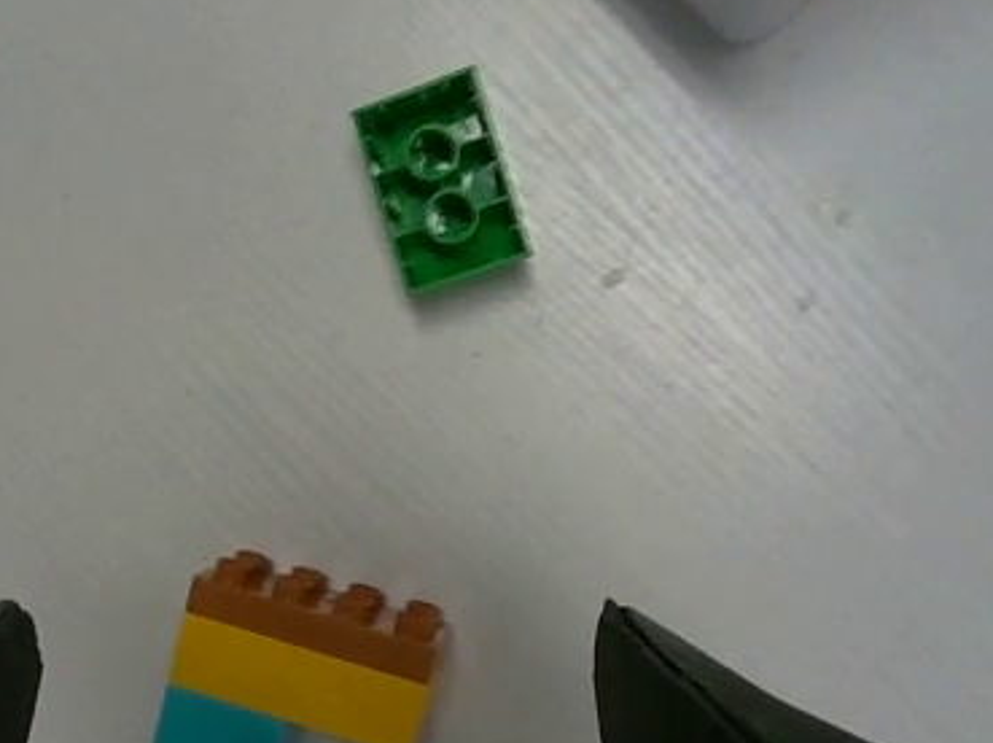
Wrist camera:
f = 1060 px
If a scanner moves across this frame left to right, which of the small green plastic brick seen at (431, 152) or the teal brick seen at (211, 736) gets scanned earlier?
the teal brick
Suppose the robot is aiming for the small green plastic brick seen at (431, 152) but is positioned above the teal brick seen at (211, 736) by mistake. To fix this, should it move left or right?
right
